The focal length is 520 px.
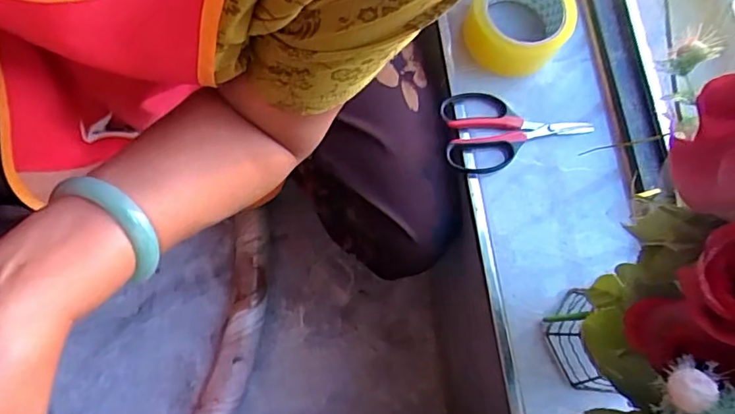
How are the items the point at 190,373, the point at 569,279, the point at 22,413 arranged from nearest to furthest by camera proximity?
the point at 22,413 < the point at 569,279 < the point at 190,373

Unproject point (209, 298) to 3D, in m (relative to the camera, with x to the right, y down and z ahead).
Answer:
(-0.220, 0.128, 0.721)

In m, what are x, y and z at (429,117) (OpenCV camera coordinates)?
(0.063, -0.091, 0.529)

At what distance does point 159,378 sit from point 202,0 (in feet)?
2.00

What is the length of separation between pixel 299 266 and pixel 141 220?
1.600 ft

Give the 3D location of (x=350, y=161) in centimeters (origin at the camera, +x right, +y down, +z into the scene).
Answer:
(-1.7, -4.5, 52.0)

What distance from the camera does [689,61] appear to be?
0.837 feet

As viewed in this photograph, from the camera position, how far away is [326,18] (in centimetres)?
23.9

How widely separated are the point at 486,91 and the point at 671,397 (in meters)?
0.41

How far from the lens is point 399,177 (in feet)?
1.66

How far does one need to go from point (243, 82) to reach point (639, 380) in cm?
25.6

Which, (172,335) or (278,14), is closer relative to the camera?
(278,14)

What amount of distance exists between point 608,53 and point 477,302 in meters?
0.29

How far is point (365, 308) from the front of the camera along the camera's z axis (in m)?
0.73

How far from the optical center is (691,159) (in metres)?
0.22

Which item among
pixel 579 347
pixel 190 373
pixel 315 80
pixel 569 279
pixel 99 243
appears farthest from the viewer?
pixel 190 373

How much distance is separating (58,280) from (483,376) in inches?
16.22

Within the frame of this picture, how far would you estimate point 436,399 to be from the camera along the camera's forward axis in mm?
754

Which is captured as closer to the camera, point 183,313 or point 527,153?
point 527,153

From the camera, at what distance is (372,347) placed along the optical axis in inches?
28.24

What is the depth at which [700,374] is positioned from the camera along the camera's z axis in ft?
0.57

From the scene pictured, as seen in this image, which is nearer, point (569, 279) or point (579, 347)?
point (579, 347)

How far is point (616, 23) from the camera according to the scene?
0.55 metres
